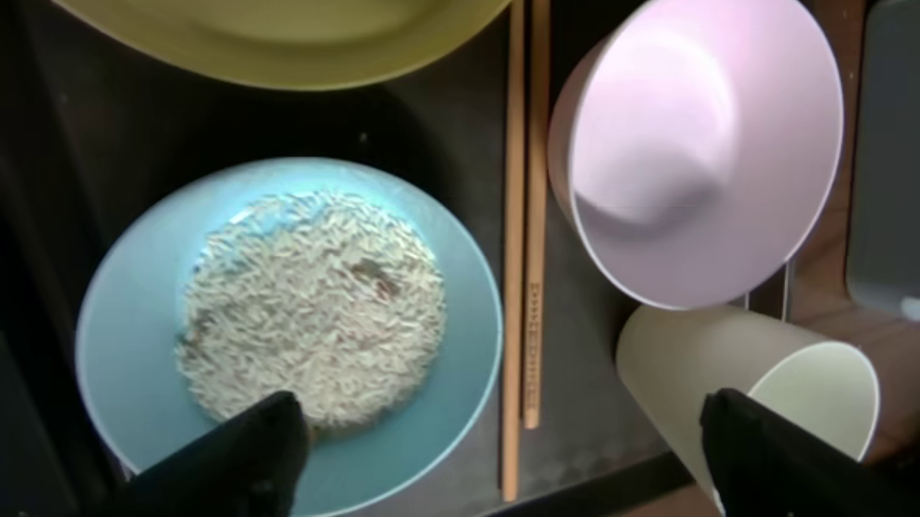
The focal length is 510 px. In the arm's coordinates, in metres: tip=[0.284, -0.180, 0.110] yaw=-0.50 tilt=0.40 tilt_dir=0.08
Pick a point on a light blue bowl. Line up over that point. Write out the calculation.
Light blue bowl: pixel (146, 415)
Going straight down, the gripper lands at: (403, 258)
Error right in the picture: about -0.087 m
Error up in the picture: about -0.041 m
Picture right, in the arm's axes = (cos(yaw), sin(yaw)) = (cos(-0.50), sin(-0.50)) = (0.878, -0.479)
Picture up, in the arm's axes = (-sin(yaw), cos(yaw)) = (0.479, 0.878)
Move = error right * picture right + error up * picture up = -0.087 * (0.878, -0.479) + (-0.041) * (0.479, 0.878) = (-0.096, 0.006) m
Target = tip + move = (0.284, -0.180) + (-0.096, 0.006) = (0.188, -0.174) m
Distance to move = sqrt((-0.096)^2 + 0.006^2) = 0.096 m
Lined up before the move (within 0.02 m)? 0.096 >= 0.02, so no
